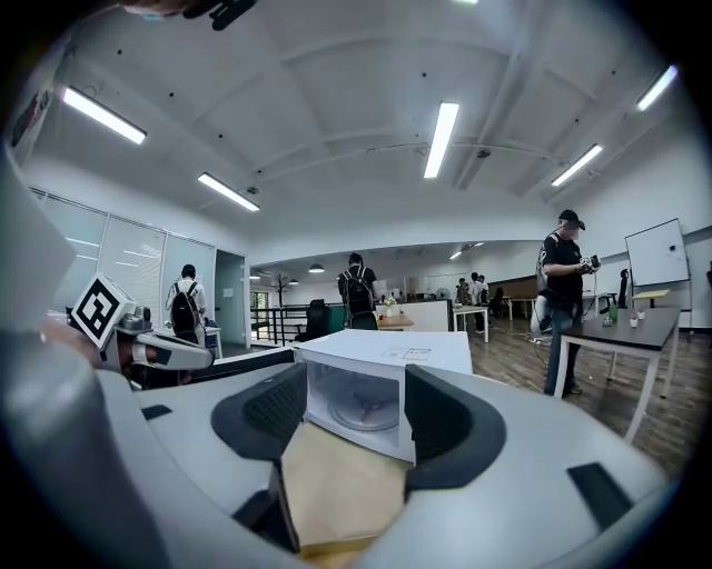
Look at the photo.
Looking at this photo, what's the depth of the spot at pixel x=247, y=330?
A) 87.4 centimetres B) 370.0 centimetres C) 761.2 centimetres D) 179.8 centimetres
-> B)
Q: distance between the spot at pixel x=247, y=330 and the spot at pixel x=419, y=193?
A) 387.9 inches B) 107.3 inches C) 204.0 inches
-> C)
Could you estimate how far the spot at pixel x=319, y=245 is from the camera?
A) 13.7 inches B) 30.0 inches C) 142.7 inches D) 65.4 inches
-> C)
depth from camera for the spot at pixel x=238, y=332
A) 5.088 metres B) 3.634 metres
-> B)
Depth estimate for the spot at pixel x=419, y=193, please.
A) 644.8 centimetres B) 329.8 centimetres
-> B)
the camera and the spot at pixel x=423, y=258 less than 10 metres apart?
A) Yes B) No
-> A)
